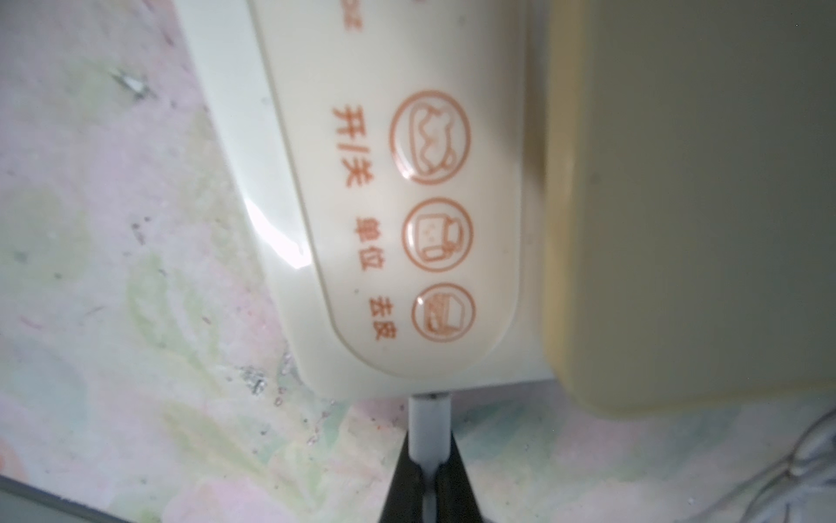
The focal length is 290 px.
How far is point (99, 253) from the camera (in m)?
0.070
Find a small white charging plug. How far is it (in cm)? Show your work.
Location: (429, 421)
Edges: (410, 457), (449, 457)
Apparent size = 449 - 410 = 39 px
Physical size ≈ 1.0 cm
Depth = focal length · physical size / apparent size = 290 · 1.0 / 39 = 7.4 cm
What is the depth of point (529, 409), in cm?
9.7
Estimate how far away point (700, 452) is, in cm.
11.0
